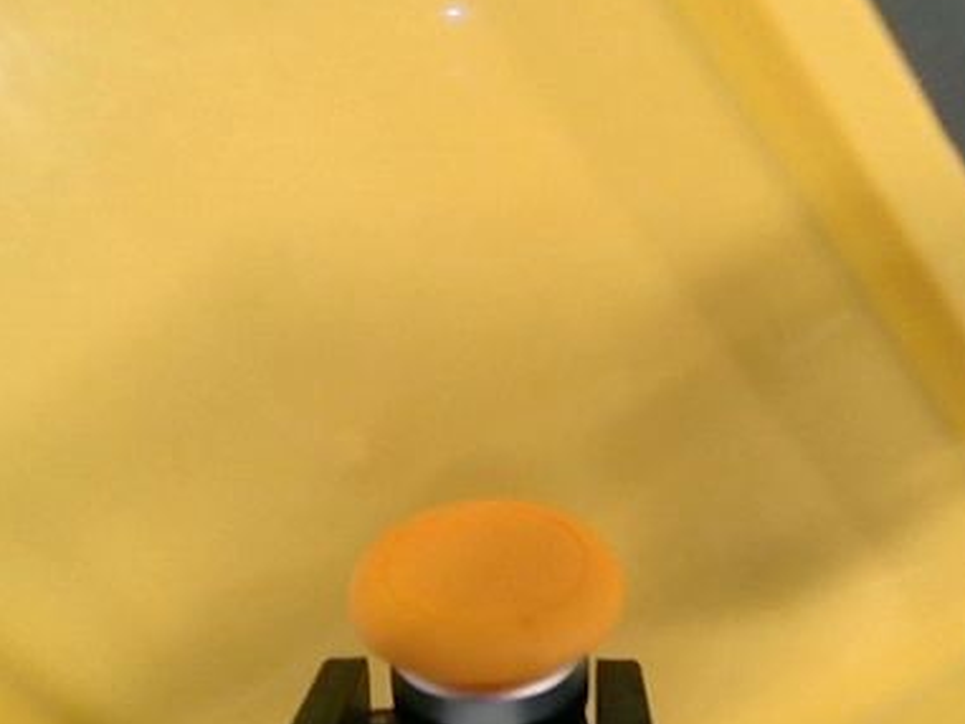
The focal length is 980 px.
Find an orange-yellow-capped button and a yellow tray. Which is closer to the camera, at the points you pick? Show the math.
Orange-yellow-capped button: at (479, 596), depth ~ 13.9 cm
Yellow tray: at (239, 170), depth ~ 19.2 cm
Compare the depths: 13.9 < 19.2
Closer to the camera: orange-yellow-capped button
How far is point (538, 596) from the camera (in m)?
0.139
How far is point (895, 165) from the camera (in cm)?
17.9
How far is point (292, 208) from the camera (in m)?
0.196
